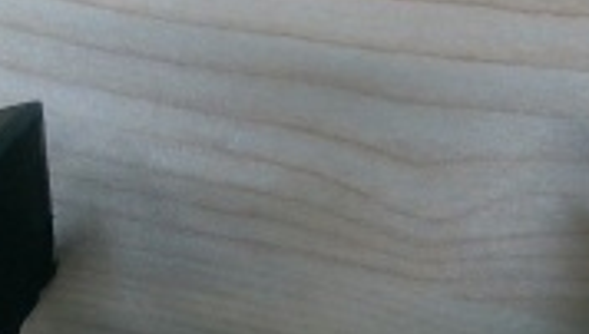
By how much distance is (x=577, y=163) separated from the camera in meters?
0.11

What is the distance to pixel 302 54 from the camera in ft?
0.38

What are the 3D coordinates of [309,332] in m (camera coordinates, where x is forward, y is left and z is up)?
(0.098, -0.002, -0.022)

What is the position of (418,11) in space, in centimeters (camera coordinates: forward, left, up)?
(12.0, -2.1, 2.6)

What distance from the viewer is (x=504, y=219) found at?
0.347 ft

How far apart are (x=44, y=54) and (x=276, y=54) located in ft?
0.12

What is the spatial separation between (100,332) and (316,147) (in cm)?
4.0

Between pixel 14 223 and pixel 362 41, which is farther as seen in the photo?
pixel 362 41

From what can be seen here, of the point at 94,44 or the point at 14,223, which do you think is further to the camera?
the point at 94,44

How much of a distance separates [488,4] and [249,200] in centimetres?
5.3

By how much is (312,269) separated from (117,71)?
44 mm

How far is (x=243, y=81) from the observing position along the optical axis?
4.46 inches

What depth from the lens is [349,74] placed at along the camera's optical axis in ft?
0.38

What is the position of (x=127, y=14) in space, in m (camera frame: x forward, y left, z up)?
(0.117, 0.028, 0.025)

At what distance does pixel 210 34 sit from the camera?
116 millimetres

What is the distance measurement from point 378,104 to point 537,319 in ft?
0.12

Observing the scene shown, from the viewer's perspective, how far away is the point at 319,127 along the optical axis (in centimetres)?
11.1

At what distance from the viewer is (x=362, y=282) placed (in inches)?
3.99

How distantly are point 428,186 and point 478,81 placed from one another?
0.067 ft

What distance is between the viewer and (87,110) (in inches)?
4.34

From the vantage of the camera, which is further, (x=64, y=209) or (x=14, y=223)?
(x=64, y=209)
